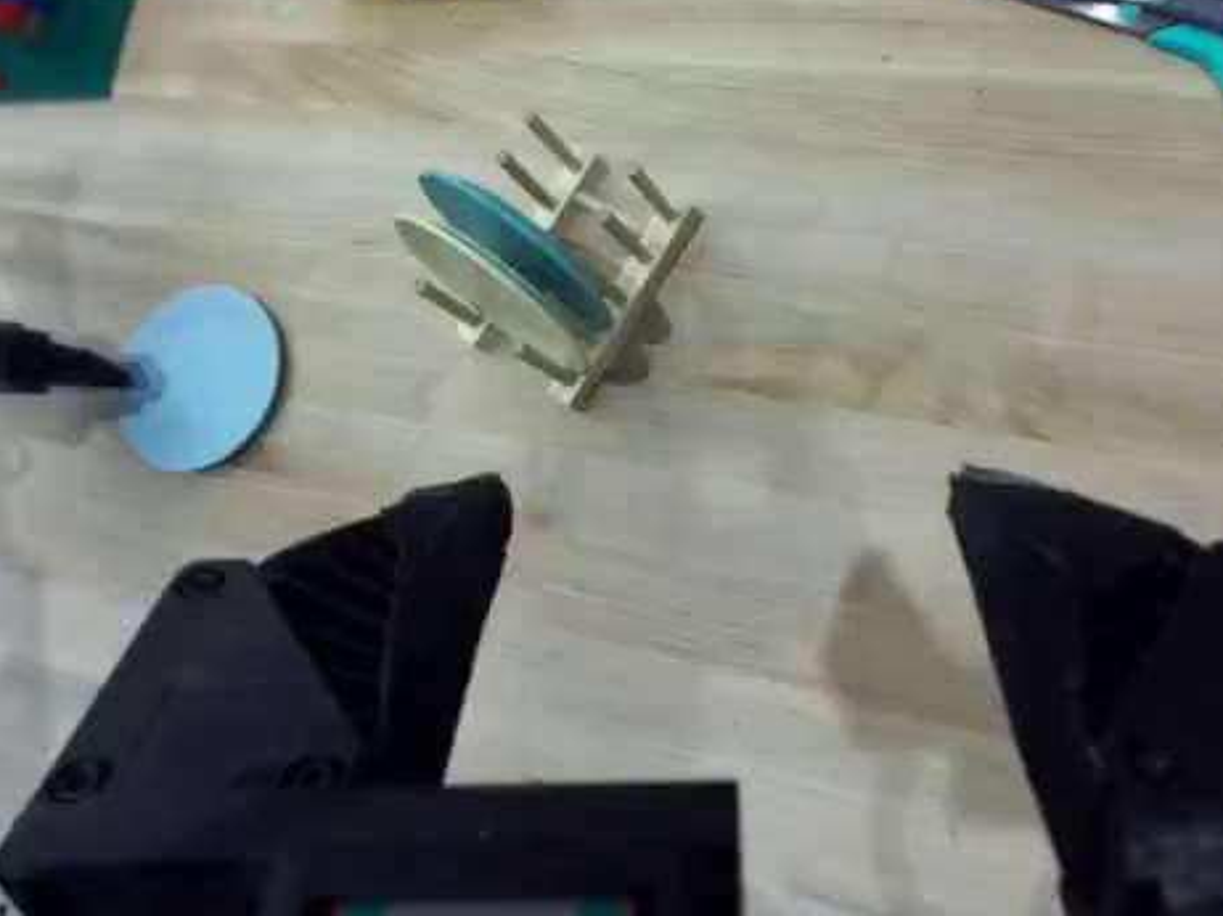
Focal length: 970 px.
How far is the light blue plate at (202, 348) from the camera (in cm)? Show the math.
True span ≈ 11.4 cm
Edge pixels: (201, 289), (201, 469)
Span in pixels = 469 - 289 = 180 px
Distance = focal length × true span / span in pixels = 970 × 11.4 / 180 = 61.4 cm
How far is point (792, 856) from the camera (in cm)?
44.4
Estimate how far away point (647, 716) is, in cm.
47.5
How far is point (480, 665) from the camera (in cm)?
50.2
